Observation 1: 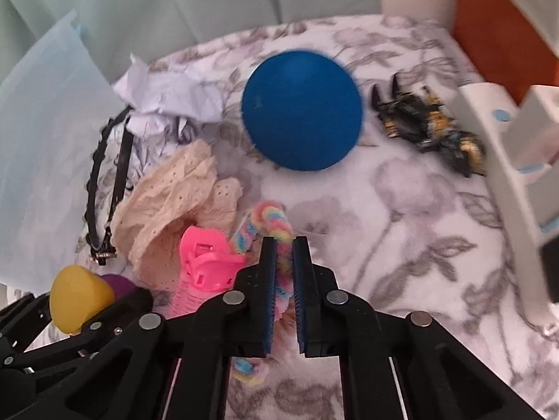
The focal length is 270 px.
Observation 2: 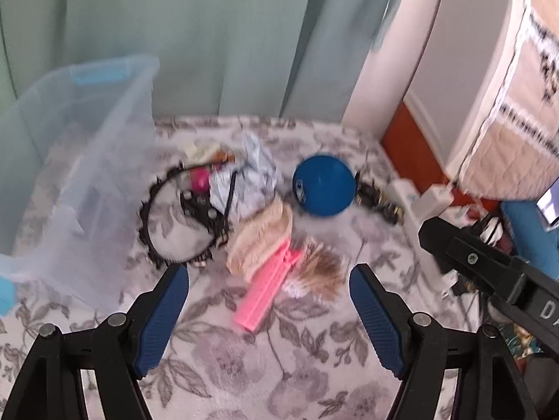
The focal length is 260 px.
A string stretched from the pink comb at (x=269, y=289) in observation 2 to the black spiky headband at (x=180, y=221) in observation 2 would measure 15 cm.
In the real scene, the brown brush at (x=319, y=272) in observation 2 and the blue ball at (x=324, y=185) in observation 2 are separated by 10 cm, point to point.
